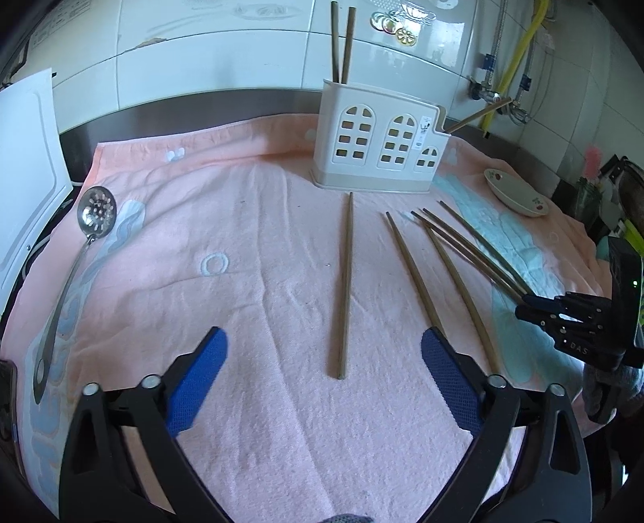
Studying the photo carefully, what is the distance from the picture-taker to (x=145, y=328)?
147 mm

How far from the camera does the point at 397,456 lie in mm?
116

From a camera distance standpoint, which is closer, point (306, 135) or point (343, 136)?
point (343, 136)

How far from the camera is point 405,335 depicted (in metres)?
0.183

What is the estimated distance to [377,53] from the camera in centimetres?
31.6

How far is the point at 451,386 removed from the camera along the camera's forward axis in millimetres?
71

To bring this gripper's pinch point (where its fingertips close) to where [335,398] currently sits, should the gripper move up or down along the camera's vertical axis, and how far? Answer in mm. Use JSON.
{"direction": "down", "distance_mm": 55}

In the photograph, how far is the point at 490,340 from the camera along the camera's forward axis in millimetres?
186

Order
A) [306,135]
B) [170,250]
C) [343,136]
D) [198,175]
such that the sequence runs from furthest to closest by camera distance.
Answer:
[306,135], [198,175], [343,136], [170,250]

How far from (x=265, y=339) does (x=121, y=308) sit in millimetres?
128

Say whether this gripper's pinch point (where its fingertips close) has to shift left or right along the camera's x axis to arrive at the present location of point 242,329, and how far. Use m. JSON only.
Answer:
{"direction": "left", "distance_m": 0.059}

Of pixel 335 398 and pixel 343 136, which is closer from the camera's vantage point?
pixel 335 398

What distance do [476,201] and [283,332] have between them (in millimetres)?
418

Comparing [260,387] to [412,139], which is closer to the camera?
[260,387]

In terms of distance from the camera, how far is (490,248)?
285 millimetres

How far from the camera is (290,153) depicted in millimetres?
377

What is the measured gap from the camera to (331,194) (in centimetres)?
31.3

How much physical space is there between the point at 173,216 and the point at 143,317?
0.128m

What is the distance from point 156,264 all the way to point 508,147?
0.801 metres

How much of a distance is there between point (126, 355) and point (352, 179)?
0.320 m

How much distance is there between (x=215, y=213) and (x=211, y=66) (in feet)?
0.854

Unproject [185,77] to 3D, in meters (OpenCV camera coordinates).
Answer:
(-0.223, -0.293, 0.268)

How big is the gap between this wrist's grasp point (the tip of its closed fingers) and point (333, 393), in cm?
5.4

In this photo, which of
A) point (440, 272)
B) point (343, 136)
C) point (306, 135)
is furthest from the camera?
point (306, 135)

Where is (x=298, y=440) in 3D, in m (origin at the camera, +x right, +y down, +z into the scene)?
(-0.016, 0.108, 0.119)

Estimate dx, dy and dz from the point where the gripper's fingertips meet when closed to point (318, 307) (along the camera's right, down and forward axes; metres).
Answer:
(-0.005, 0.002, 0.061)

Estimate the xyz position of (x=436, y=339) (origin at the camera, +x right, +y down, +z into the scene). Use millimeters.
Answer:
(44, 31, 88)
